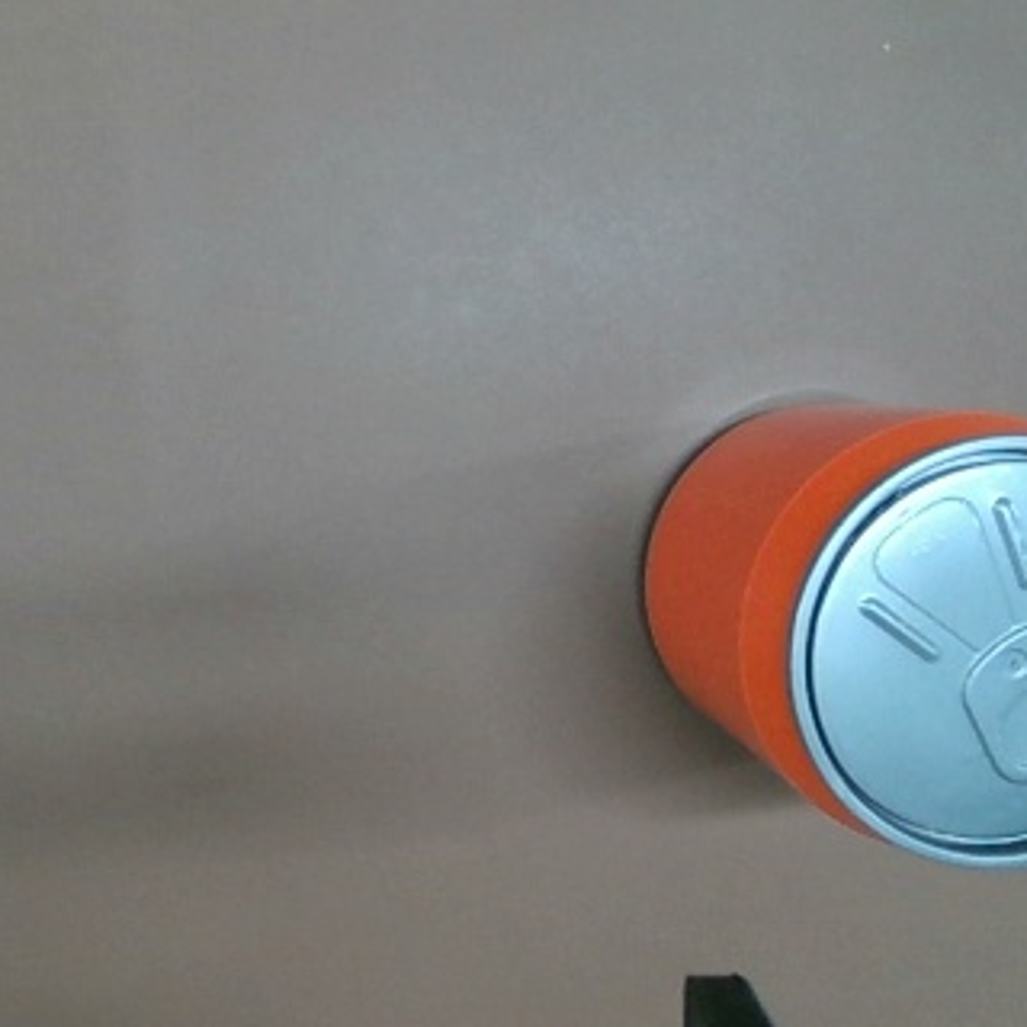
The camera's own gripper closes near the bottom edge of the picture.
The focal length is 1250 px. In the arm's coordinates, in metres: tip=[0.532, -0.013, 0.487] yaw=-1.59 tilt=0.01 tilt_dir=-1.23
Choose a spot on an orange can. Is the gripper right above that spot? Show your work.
Orange can: at (948, 617)
Where the gripper would land: (366, 552)
Offset right in the image ~ 0.217 m
Offset up in the image ~ -0.004 m
Image right, in the arm's axes = (cos(yaw), sin(yaw)) = (cos(-1.59), sin(-1.59)) = (-0.019, -1.000)
Image up, in the arm's axes = (-sin(yaw), cos(yaw)) = (1.000, -0.019)
Move = offset right * image right + offset up * image up = 0.217 * (-0.019, -1.000) + (-0.004) * (1.000, -0.019) = (-0.008, -0.217) m
Goal = tip + move = (0.532, -0.013) + (-0.008, -0.217) = (0.524, -0.230) m
Distance to move = sqrt((-0.008)**2 + (-0.217)**2) = 0.217 m
Lined up (within 0.02 m)? 0.217 >= 0.02, so no
